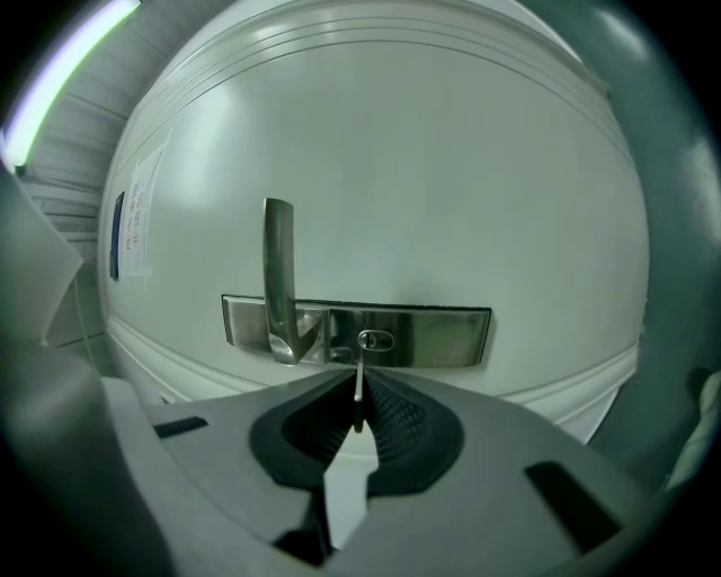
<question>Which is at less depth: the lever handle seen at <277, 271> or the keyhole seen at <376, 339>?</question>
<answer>lever handle</answer>
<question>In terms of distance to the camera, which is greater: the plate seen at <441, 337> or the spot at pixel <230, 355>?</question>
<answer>spot at pixel <230, 355></answer>
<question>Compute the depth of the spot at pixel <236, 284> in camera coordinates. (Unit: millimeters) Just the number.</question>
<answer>185</answer>
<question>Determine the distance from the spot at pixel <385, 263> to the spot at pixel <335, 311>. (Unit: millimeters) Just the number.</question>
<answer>70</answer>
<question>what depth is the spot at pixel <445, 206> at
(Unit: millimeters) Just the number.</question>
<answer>154</answer>
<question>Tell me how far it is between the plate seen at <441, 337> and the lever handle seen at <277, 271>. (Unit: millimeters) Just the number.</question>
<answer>164</answer>
